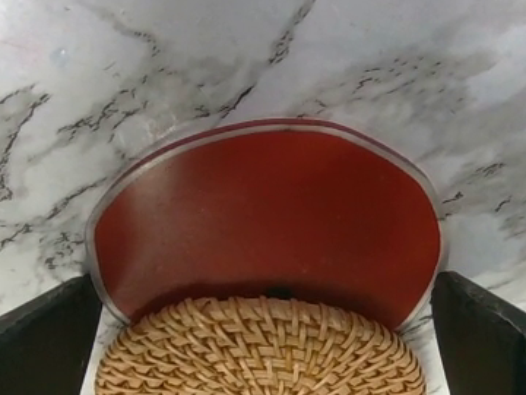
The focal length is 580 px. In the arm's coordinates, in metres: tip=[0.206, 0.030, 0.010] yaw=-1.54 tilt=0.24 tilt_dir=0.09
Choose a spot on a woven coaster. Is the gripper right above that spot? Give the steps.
Woven coaster: at (237, 389)
Spot straight below the gripper: (262, 286)
Gap right in the picture ≈ -0.008 m
Gap up in the picture ≈ -0.033 m
Picture right, in the arm's axes = (cos(yaw), sin(yaw)) = (cos(-1.54), sin(-1.54)) = (0.031, -1.000)
Picture up, in the arm's axes = (-sin(yaw), cos(yaw)) = (1.000, 0.031)
Move = gap right × picture right + gap up × picture up = -0.008 × (0.031, -1.000) + (-0.033) × (1.000, 0.031) = (-0.033, 0.007) m
New position = tip + move = (0.206, 0.030) + (-0.033, 0.007) = (0.173, 0.037) m
Length of the move = √((-0.033)² + 0.007²) = 0.034 m
Lined up (within 0.02 m)? 0.034 ≥ 0.02, so no
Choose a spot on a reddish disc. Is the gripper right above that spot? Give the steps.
Reddish disc: at (291, 208)
Spot straight below the gripper: (262, 286)
Gap right in the picture ≈ 0.008 m
Gap up in the picture ≈ 0.026 m
Picture right, in the arm's axes = (cos(yaw), sin(yaw)) = (cos(-1.54), sin(-1.54)) = (0.031, -1.000)
Picture up, in the arm's axes = (-sin(yaw), cos(yaw)) = (1.000, 0.031)
Move = gap right × picture right + gap up × picture up = 0.008 × (0.031, -1.000) + 0.026 × (1.000, 0.031) = (0.026, -0.007) m
New position = tip + move = (0.206, 0.030) + (0.026, -0.007) = (0.232, 0.023) m
Length of the move = √(0.026² + (-0.007)²) = 0.027 m
Lined up (within 0.02 m)? 0.027 ≥ 0.02, so no
